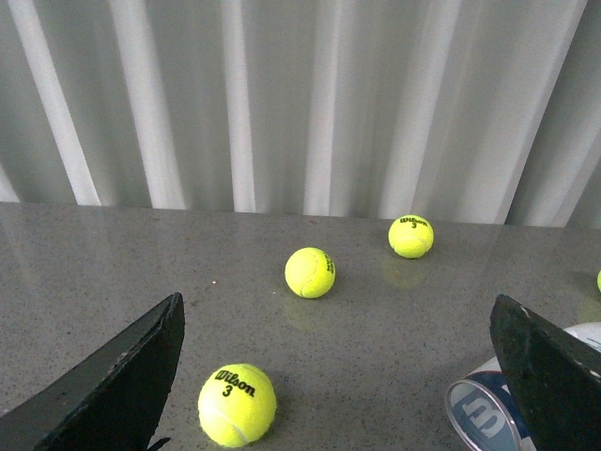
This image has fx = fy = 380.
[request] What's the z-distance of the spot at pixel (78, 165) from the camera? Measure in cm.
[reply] Roughly 64.7cm.
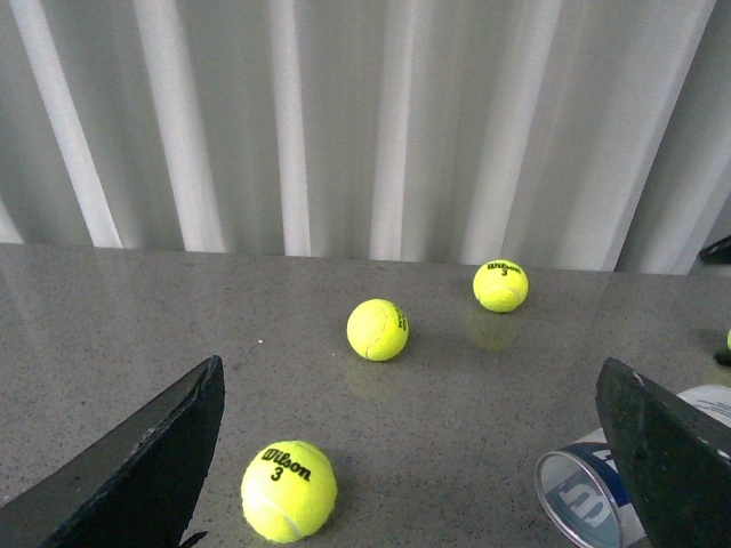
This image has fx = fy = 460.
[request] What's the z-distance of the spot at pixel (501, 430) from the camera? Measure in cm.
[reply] Roughly 43.0cm.
